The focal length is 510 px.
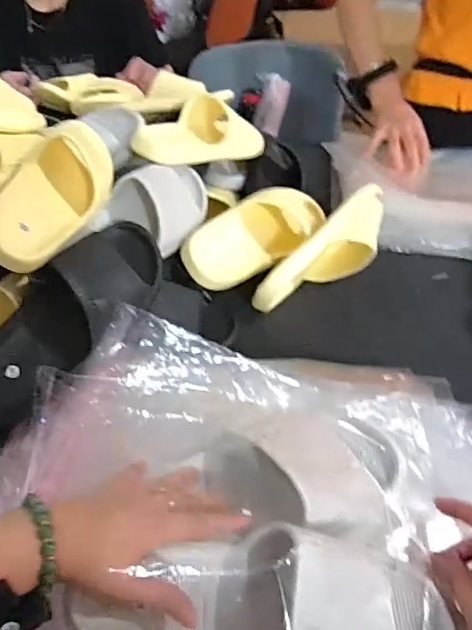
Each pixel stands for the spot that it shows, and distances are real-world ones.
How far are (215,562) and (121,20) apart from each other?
114.3cm

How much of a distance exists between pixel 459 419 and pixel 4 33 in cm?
118.3

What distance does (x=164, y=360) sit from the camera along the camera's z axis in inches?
21.53

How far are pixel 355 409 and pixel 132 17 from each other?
1.022m

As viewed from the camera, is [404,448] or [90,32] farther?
[90,32]

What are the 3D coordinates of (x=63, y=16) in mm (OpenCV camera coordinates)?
(-404, -687, 1104)

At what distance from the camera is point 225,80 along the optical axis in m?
1.542

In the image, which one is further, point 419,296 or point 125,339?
point 419,296

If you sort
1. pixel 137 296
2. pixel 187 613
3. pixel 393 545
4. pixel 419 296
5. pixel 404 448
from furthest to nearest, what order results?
pixel 419 296
pixel 137 296
pixel 404 448
pixel 393 545
pixel 187 613

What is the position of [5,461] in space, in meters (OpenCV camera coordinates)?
(-0.236, 0.148, 0.478)

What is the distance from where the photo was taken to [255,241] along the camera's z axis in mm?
737

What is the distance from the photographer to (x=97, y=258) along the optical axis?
574 mm

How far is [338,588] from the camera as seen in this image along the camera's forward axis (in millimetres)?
393

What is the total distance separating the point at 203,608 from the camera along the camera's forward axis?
39.5 cm

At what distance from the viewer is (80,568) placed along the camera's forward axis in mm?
341

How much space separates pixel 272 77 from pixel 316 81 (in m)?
0.132

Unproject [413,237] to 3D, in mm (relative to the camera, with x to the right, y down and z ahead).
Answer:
(250, -118, 849)

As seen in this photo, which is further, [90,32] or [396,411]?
[90,32]

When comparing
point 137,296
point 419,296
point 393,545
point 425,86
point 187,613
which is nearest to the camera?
point 187,613

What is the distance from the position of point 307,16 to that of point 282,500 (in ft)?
7.072

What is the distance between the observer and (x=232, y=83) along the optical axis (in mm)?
1541

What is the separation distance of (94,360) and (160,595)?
245 millimetres

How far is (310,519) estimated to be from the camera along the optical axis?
1.415ft
